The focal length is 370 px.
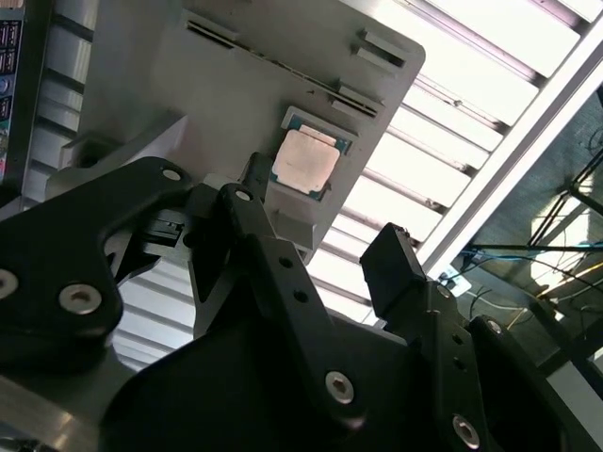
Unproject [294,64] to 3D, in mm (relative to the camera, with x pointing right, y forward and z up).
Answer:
(-4, 265, 113)

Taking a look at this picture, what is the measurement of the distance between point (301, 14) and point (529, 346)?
1724 mm

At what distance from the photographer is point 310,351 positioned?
2.66 inches

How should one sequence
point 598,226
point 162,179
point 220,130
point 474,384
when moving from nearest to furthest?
1. point 474,384
2. point 162,179
3. point 220,130
4. point 598,226

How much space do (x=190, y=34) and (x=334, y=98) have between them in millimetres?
109

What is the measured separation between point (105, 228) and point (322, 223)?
25.5 centimetres

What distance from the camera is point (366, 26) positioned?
0.828ft

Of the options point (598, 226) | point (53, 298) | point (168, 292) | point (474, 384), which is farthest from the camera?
point (598, 226)

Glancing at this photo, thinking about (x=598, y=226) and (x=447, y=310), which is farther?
(x=598, y=226)

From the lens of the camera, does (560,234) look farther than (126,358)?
Yes

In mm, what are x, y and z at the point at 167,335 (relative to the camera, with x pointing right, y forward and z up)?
(-145, 405, -122)

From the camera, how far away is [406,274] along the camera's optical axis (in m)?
0.130

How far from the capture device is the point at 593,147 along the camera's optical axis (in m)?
1.144

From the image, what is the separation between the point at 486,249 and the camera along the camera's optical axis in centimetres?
125.9

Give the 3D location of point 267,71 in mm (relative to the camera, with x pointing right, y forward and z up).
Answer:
(-24, 267, 109)

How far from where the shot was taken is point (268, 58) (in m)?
0.263

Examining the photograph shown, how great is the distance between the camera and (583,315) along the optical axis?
1.437 metres

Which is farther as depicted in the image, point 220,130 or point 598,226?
point 598,226

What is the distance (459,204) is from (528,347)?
155.1 cm

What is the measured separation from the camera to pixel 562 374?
1508 mm

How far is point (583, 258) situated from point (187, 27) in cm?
153.5

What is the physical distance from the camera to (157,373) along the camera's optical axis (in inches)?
2.44

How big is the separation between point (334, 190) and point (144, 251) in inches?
8.73
